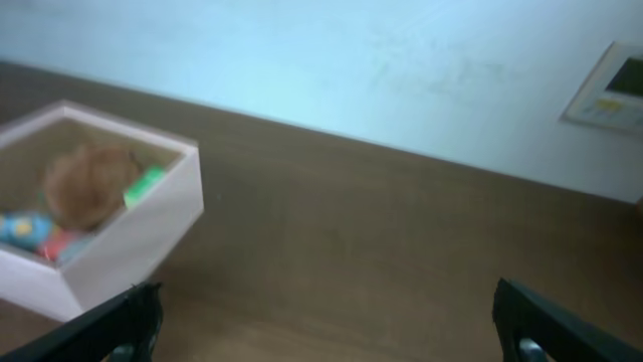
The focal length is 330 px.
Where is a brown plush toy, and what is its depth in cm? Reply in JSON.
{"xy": [90, 176], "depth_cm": 34.7}
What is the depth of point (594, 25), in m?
0.474
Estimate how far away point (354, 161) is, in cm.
59.3
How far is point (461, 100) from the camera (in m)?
0.575
